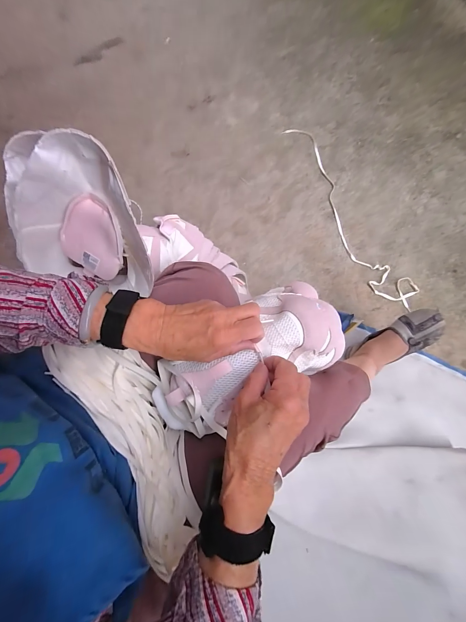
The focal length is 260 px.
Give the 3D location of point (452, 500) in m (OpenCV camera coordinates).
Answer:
(0.541, 0.468, 0.634)

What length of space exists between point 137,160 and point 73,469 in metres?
0.93

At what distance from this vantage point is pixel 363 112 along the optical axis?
868 mm

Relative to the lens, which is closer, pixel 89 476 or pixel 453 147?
pixel 89 476

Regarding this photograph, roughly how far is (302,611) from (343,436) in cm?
42.1

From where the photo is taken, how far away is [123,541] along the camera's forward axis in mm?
227

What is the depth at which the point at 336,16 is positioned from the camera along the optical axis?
3.284 ft

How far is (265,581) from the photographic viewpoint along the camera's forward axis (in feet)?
2.09

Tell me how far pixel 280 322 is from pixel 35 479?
0.27 meters

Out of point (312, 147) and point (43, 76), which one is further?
point (43, 76)

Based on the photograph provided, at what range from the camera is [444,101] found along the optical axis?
89.0 cm

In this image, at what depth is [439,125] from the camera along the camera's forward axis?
0.87 m

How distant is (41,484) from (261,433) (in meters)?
0.19

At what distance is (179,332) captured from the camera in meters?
0.26

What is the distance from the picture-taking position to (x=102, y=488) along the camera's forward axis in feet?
0.83

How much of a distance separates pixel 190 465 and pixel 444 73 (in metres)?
1.43

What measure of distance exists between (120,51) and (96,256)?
121.3cm

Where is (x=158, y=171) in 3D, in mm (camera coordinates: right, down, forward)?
(-244, -457, 845)

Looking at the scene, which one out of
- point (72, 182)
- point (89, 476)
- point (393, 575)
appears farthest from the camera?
point (393, 575)

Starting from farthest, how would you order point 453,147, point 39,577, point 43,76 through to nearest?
point 43,76, point 453,147, point 39,577

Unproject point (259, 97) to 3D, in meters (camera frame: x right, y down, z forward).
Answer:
(0.094, -0.750, 0.902)

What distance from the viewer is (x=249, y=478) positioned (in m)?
0.22

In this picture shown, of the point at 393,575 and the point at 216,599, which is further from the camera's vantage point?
the point at 393,575
